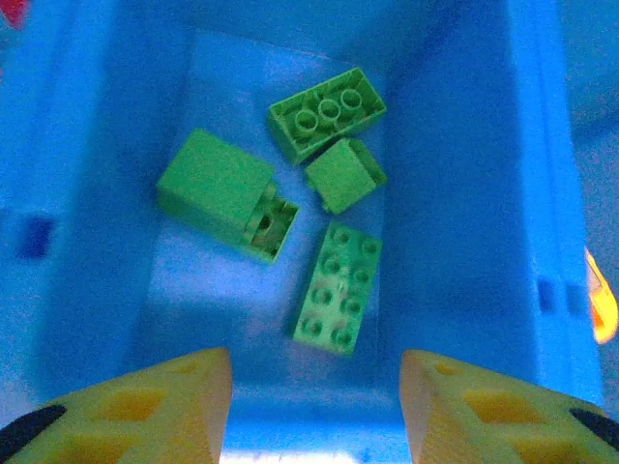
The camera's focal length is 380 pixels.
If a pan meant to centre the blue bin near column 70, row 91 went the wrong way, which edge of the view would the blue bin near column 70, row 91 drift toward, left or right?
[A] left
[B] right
A
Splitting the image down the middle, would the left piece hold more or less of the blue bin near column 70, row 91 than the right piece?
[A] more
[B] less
A
